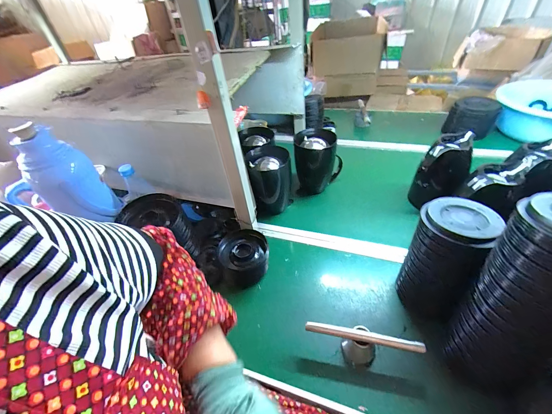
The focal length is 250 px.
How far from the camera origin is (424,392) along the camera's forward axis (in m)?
0.43

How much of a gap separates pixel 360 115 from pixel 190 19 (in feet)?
2.94

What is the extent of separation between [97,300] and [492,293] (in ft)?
1.65

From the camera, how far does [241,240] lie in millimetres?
633

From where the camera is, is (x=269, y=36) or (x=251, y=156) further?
(x=269, y=36)

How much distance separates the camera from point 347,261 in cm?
63.7

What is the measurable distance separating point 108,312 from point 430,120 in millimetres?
1397

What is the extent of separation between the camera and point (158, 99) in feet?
2.21

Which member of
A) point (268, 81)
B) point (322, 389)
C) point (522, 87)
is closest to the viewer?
point (322, 389)

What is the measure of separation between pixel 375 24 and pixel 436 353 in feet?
8.11

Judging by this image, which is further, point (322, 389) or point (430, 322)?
point (430, 322)

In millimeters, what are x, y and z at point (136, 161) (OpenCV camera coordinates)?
(-416, -134, 746)

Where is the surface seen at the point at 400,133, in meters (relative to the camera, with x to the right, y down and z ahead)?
(0.621, -0.366, 1.251)

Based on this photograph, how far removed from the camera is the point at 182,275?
1.179ft

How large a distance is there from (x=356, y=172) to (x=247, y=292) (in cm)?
57.3

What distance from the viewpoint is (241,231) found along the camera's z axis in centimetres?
65.0

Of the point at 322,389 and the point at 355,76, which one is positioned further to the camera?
the point at 355,76

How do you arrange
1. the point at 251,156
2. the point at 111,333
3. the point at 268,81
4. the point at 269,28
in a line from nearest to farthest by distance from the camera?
the point at 111,333 < the point at 251,156 < the point at 268,81 < the point at 269,28

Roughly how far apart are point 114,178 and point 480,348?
40.22 inches

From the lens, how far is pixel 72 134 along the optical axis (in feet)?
2.39

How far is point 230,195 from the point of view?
71.2 cm

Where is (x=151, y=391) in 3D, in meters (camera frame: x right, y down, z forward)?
(-0.109, 0.162, 0.221)

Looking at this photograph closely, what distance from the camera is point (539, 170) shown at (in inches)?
22.37
